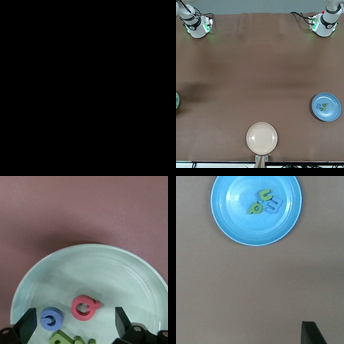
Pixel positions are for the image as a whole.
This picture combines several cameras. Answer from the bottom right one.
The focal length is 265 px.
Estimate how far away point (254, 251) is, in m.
0.617
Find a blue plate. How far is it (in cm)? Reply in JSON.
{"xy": [232, 221], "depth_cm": 60.3}
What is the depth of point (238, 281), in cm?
62.6
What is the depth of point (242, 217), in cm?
60.3
